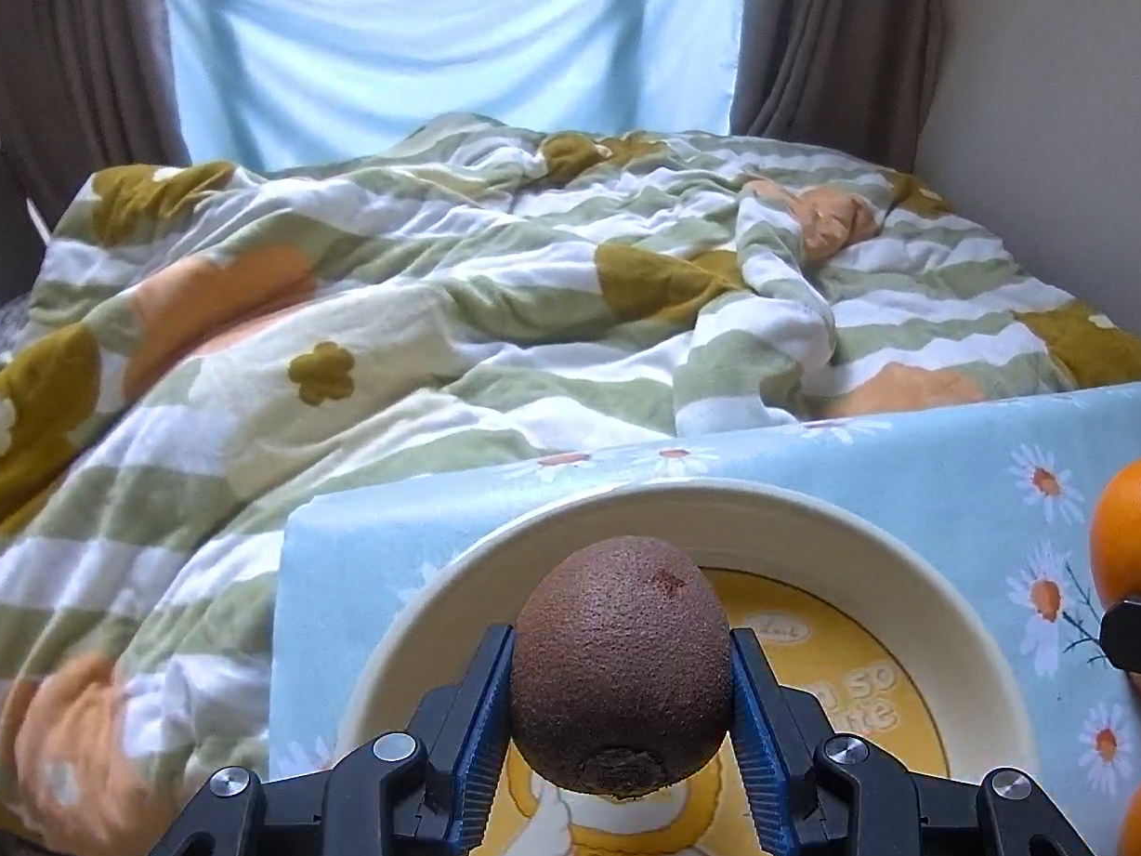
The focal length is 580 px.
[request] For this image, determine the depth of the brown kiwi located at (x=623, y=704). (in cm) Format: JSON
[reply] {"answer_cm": 9.4}
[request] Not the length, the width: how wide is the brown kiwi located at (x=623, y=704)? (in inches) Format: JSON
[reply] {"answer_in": 1.6}
